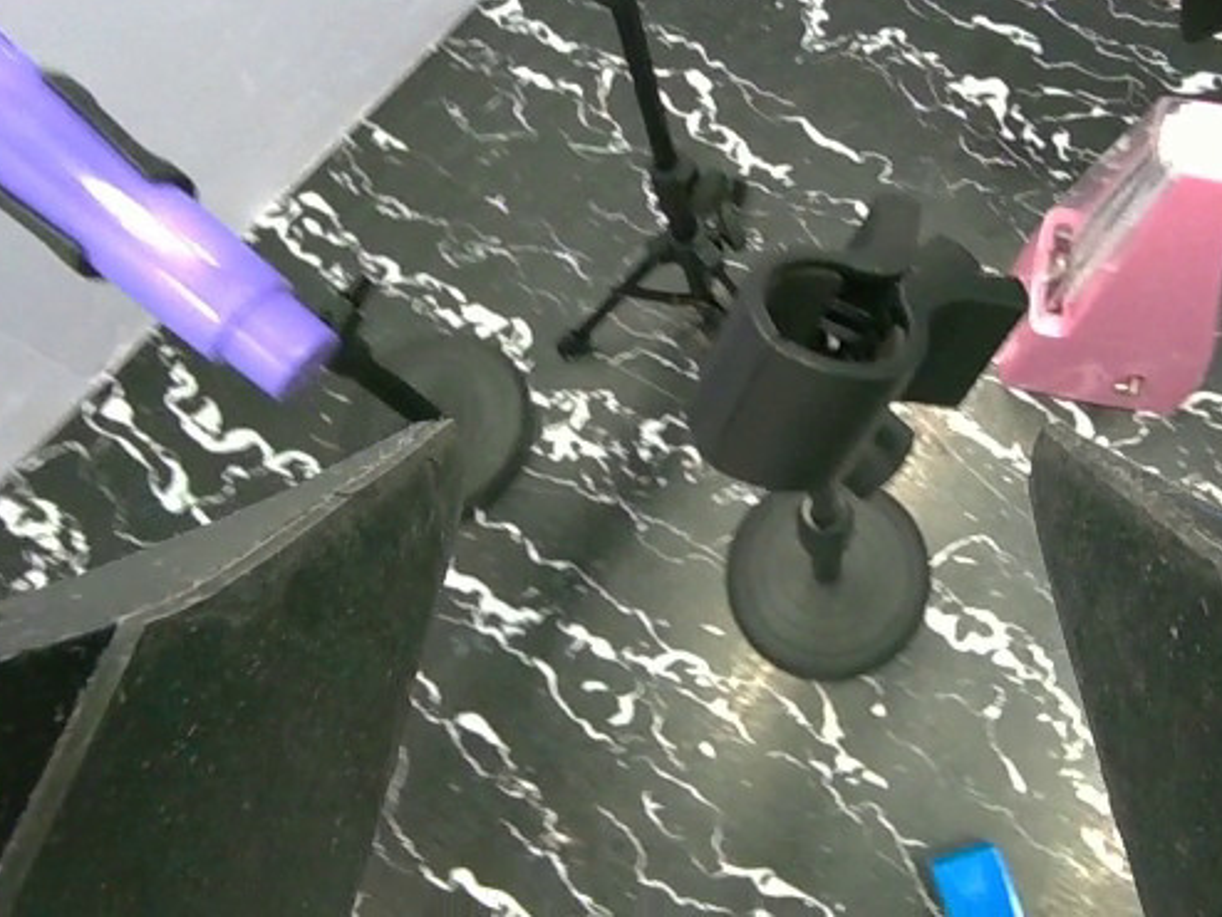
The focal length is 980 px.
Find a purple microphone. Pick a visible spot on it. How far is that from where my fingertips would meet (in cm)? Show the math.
Where the fingertips would meet: pixel (745, 449), depth: about 14.9 cm
Purple microphone: pixel (68, 174), depth: about 26.4 cm
Forward = object depth - fingertip depth = 26.4 - 14.9 = 11.5 cm
Right of the fingertips: about -18.8 cm
Down from the fingertips: about -6.1 cm
Total distance = sqrt(forward^2 + right^2 + down^2) = sqrt(11.5^2 + (-18.8)^2 + (-6.1)^2) = 22.9 cm
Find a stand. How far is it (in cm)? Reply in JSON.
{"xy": [695, 199], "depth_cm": 47.2}
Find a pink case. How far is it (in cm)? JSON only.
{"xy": [1119, 271], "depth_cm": 44.7}
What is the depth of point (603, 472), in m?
0.564
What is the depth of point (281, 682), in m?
0.094
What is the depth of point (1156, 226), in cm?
41.7
